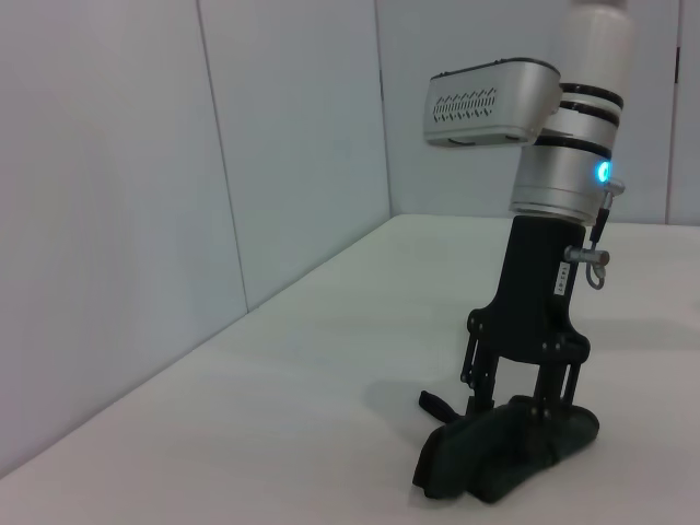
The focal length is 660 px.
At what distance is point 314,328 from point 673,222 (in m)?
0.516

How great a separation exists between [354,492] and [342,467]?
0.028 metres

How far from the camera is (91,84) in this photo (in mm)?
528

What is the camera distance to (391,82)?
95.9cm

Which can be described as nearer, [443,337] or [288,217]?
[443,337]

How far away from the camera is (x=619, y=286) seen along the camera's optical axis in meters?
0.720

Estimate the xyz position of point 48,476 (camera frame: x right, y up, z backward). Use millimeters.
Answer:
(-215, -154, -491)

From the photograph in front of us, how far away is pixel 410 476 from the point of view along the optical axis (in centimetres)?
45.5

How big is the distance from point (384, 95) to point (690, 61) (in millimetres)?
392

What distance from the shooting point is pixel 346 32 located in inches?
33.89

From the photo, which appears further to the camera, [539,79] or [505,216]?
[505,216]

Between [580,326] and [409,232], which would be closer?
[580,326]

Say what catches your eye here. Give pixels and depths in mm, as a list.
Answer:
- lumpy fabric [505, 446]: 440 mm

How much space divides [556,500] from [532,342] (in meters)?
0.100

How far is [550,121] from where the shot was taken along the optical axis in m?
0.407

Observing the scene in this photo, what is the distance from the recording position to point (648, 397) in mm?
519

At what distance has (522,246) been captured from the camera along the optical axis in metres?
0.423

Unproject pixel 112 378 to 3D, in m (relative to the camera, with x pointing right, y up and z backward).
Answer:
(-0.200, -0.099, -0.581)
